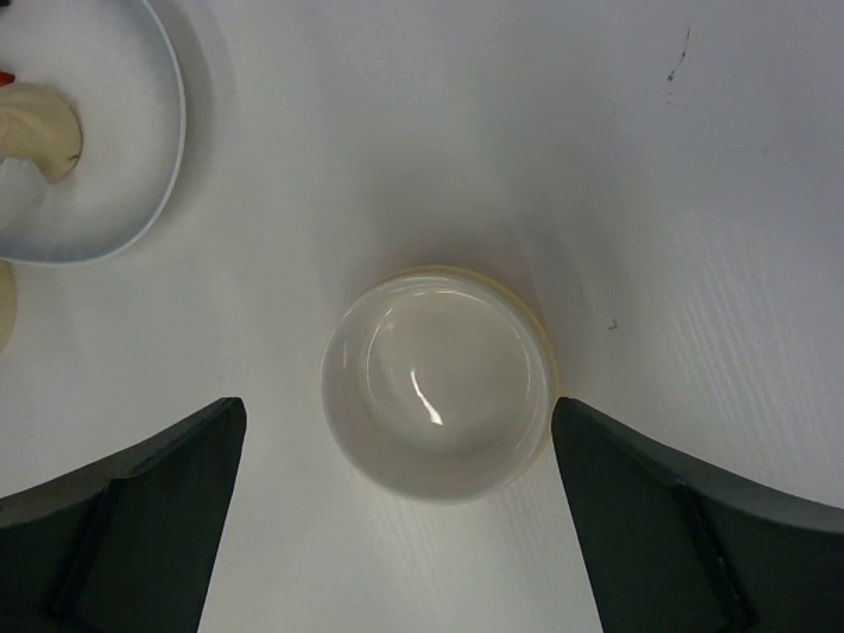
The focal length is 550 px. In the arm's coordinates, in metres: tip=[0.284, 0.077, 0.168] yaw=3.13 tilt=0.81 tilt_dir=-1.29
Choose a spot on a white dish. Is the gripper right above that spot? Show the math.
White dish: at (440, 377)
Spot straight below the gripper: (484, 348)
Gap right in the image ≈ -0.025 m
Gap up in the image ≈ -0.016 m
Image right, in the arm's axes = (cos(yaw), sin(yaw)) = (cos(3.13), sin(3.13)) = (-1.000, 0.012)
Image up, in the arm's axes = (-sin(yaw), cos(yaw)) = (-0.012, -1.000)
Move = gap right · image right + gap up · image up = -0.025 · (-1.000, 0.012) + (-0.016) · (-0.012, -1.000) = (0.025, 0.016) m
Goal = tip + move = (0.284, 0.077) + (0.025, 0.016) = (0.309, 0.093) m
Length of the move = √(0.025² + 0.016²) = 0.030 m
Lined up (within 0.02 m)? 0.030 ≥ 0.02, so no
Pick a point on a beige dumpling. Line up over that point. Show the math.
Beige dumpling: at (29, 124)
Spot straight below the gripper: (484, 348)
Gap right in the image ≈ -0.263 m
Gap up in the image ≈ 0.131 m
Image right, in the arm's axes = (cos(yaw), sin(yaw)) = (cos(3.13), sin(3.13)) = (-1.000, 0.012)
Image up, in the arm's axes = (-sin(yaw), cos(yaw)) = (-0.012, -1.000)
Move = gap right · image right + gap up · image up = -0.263 · (-1.000, 0.012) + 0.131 · (-0.012, -1.000) = (0.261, -0.134) m
Goal = tip + move = (0.284, 0.077) + (0.261, -0.134) = (0.545, -0.057) m
Length of the move = √(0.261² + (-0.134)²) = 0.293 m
Lined up before moving (within 0.02 m)? 0.293 ≥ 0.02, so no
